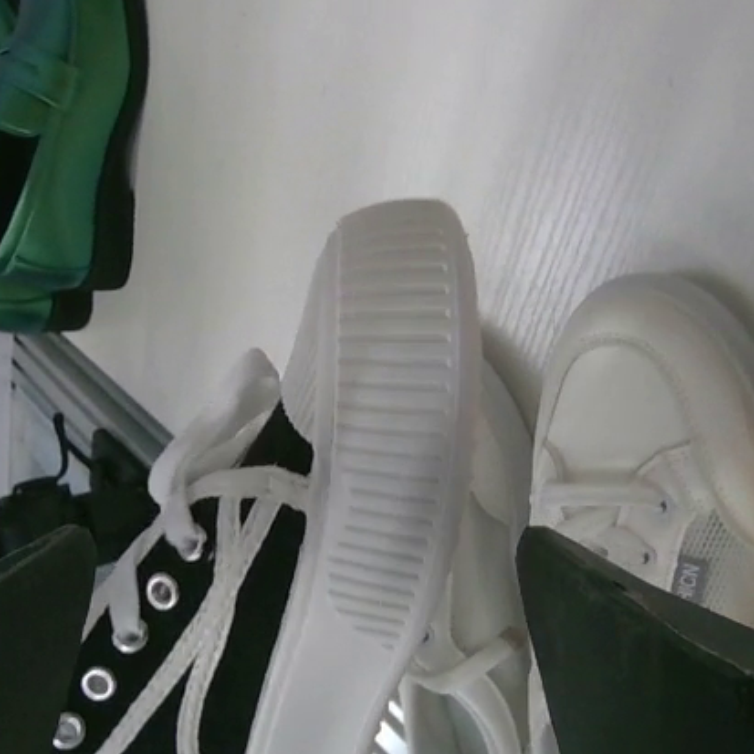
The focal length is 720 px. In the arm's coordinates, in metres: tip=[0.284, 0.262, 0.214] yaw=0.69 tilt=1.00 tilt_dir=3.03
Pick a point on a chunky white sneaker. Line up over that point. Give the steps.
Chunky white sneaker: at (665, 446)
Where the gripper would land: (625, 433)
Offset right in the image ~ 0.014 m
Offset up in the image ~ -0.002 m
Image right, in the arm's axes = (cos(yaw), sin(yaw)) = (cos(0.69), sin(0.69)) = (0.771, 0.637)
Image up, in the arm's axes = (-sin(yaw), cos(yaw)) = (-0.637, 0.771)
Move = offset right * image right + offset up * image up = 0.014 * (0.771, 0.637) + (-0.002) * (-0.637, 0.771) = (0.012, 0.007) m
Goal = tip + move = (0.284, 0.262) + (0.012, 0.007) = (0.296, 0.269) m
Distance to move = sqrt(0.012**2 + 0.007**2) = 0.014 m
Lined up to begin with (within 0.02 m)? 0.014 < 0.02, so yes
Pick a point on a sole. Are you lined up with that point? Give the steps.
Sole: at (389, 336)
Where the gripper would land: (625, 433)
Offset right in the image ~ 0.012 m (measured in the arm's xy plane; from this camera angle, the point appears left of the landing spot)
Offset up in the image ~ 0.041 m
Image right, in the arm's axes = (cos(yaw), sin(yaw)) = (cos(0.69), sin(0.69)) = (0.771, 0.637)
Image up, in the arm's axes = (-sin(yaw), cos(yaw)) = (-0.637, 0.771)
Move = offset right * image right + offset up * image up = 0.012 * (0.771, 0.637) + 0.041 * (-0.637, 0.771) = (-0.017, 0.039) m
Goal = tip + move = (0.284, 0.262) + (-0.017, 0.039) = (0.267, 0.301) m
Distance to move = sqrt((-0.017)**2 + 0.039**2) = 0.043 m
Lined up (within 0.02 m)? 0.043 >= 0.02, so no
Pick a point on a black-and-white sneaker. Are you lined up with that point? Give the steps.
Black-and-white sneaker: at (256, 628)
Where the gripper would land: (625, 433)
Offset right in the image ~ -0.018 m
Offset up in the image ~ -0.029 m
Image right, in the arm's axes = (cos(yaw), sin(yaw)) = (cos(0.69), sin(0.69)) = (0.771, 0.637)
Image up, in the arm's axes = (-sin(yaw), cos(yaw)) = (-0.637, 0.771)
Move = offset right * image right + offset up * image up = -0.018 * (0.771, 0.637) + (-0.029) * (-0.637, 0.771) = (0.005, -0.034) m
Goal = tip + move = (0.284, 0.262) + (0.005, -0.034) = (0.289, 0.228) m
Distance to move = sqrt(0.005**2 + (-0.034)**2) = 0.034 m
Lined up (within 0.02 m)? 0.034 >= 0.02, so no
